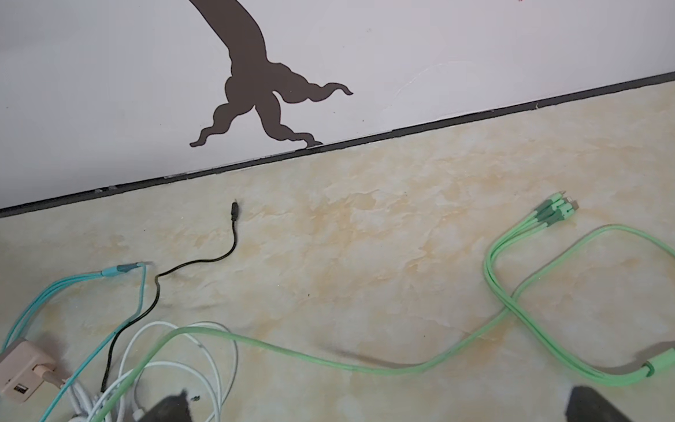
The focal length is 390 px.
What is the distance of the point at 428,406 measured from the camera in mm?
284

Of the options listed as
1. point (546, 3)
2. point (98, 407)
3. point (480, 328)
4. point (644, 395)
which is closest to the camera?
point (644, 395)

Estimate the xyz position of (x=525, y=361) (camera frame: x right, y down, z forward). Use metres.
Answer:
(0.139, 0.103, 0.279)

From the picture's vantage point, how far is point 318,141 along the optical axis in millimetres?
574

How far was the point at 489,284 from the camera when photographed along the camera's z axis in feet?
1.06

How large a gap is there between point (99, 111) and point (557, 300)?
24.23 inches

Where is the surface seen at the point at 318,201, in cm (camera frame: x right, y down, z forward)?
(-2.1, -1.2, 46.8)

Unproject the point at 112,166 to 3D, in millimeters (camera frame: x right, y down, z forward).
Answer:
(-346, -68, 646)

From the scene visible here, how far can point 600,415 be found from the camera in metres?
0.08

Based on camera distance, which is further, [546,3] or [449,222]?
[546,3]

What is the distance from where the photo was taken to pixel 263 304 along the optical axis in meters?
0.39

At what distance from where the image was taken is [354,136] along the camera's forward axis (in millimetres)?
564

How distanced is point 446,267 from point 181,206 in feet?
1.21

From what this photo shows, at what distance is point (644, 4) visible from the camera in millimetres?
412

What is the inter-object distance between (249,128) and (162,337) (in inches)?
11.26

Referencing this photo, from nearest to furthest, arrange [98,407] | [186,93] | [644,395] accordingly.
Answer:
[644,395] → [98,407] → [186,93]

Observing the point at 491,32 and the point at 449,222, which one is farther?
the point at 491,32

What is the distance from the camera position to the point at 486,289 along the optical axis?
12.80 inches

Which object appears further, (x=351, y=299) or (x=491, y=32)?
(x=491, y=32)

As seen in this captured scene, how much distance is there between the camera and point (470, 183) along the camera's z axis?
1.341 feet

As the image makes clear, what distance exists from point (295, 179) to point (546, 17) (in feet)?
1.19

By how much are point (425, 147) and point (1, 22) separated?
536mm

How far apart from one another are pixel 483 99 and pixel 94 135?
56.6cm
